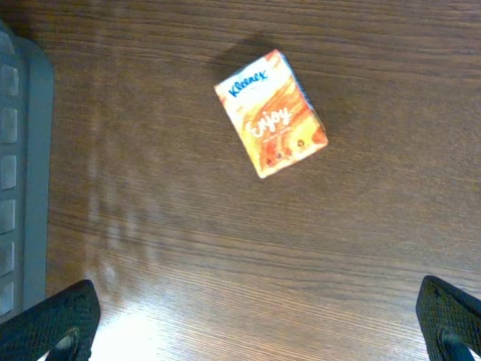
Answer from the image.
In 3D, how far are the fingertips from the orange tissue pack? In cm, please.

15.1 cm.

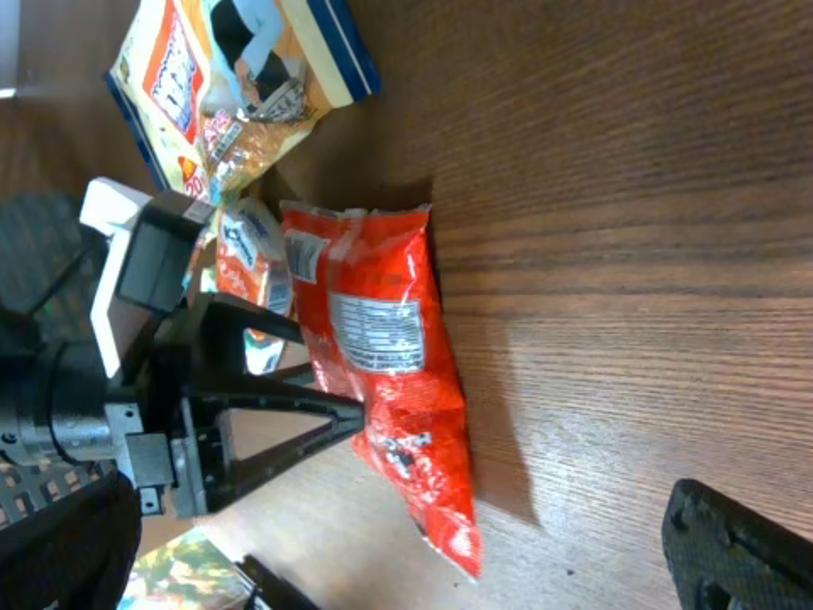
In 3D, how far are the fingertips from the packet located at (x=390, y=373)? In cm, please.

13.8 cm.

